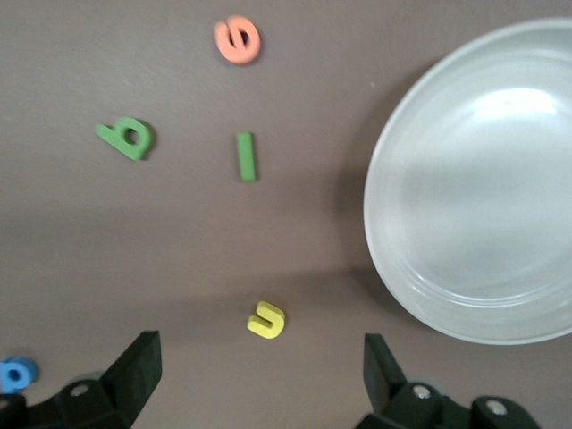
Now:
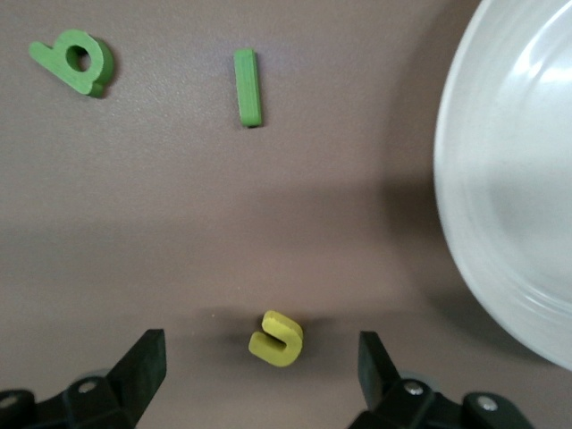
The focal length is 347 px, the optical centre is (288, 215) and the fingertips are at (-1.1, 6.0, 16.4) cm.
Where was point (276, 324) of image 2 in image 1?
[266, 311]
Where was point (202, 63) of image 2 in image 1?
[215, 141]
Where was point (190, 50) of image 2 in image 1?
[207, 132]
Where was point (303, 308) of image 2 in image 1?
[282, 291]
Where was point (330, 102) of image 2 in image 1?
[302, 165]
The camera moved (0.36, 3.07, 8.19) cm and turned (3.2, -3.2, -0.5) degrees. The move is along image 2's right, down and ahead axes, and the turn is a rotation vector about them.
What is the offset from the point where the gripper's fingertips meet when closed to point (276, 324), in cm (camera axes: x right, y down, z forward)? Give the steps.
In image 1: (266, 311)
Lens distortion: small
Without the rotation = (266, 311) rotated by (-3.2, 3.2, 0.5) degrees = (284, 332)
Parallax in x = 284 - 276 = 8 px, too small to triangulate
Depth ≈ 17.1 cm
Right of the camera = (x - centre x) · depth / focal length = (276 - 288) · 17.1 / 347 = -0.6 cm
Down from the camera = (y - centre y) · depth / focal length = (324 - 215) · 17.1 / 347 = 5.4 cm
Offset = (right, down, depth) - fingertips = (-0.6, 5.4, 17.1) - (-1.1, 6.0, 16.4) = (0.5, -0.6, 0.7) cm
Would the fingertips close on that exact spot? maybe
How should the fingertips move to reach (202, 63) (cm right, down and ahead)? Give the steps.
In image 1: (215, 141)
Lens distortion: small
Without the rotation = (215, 141) rotated by (-3.2, 3.2, 0.5) degrees = (236, 161)
Parallax in y = 161 - 63 = 98 px
Pixels from centre = 161 - 215 = -54 px
Depth = (focal length · move down - pixels from centre · move ahead) / parallax = (347 · 3.07 - (-54) · 8.19) / 98 = (1065.29 - (-442.26)) / 98 = 1507.55 / 98 = 15.4 cm
Right of the camera = (x - centre x) · depth / focal length = (202 - 288) · 15.4 / 347 = -3.8 cm
Down from the camera = (y - centre y) · depth / focal length = (63 - 215) · 15.4 / 347 = -6.7 cm
Offset = (right, down, depth) - fingertips = (-3.8, -6.7, 15.4) - (-1.1, 6.0, 16.4) = (-2.7, -12.7, -1.0) cm
Would the fingertips close on that exact spot? no
